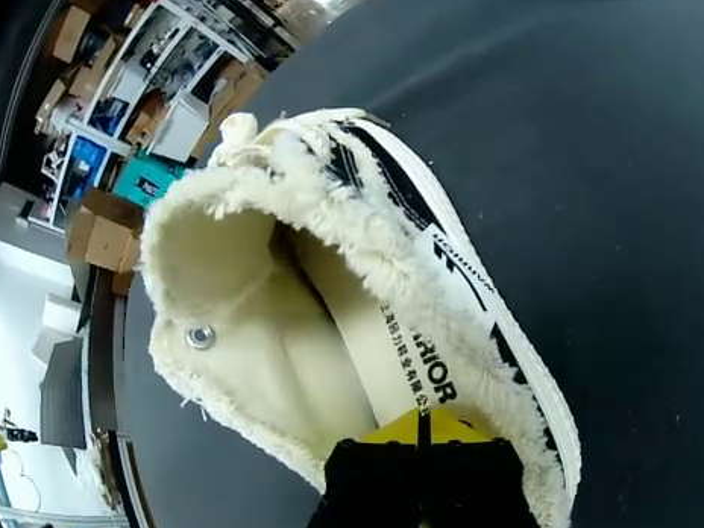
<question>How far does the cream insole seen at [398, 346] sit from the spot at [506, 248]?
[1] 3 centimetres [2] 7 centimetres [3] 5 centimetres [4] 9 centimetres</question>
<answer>2</answer>
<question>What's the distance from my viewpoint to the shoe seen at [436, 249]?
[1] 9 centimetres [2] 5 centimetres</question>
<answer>1</answer>
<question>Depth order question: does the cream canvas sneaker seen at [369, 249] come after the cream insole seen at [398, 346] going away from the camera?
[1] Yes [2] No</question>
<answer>2</answer>
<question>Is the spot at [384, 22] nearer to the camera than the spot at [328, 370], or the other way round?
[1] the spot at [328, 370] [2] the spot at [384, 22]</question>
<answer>1</answer>
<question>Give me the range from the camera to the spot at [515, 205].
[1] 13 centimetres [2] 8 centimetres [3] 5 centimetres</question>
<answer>1</answer>
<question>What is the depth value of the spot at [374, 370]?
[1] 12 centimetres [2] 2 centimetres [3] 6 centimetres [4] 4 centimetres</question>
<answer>1</answer>
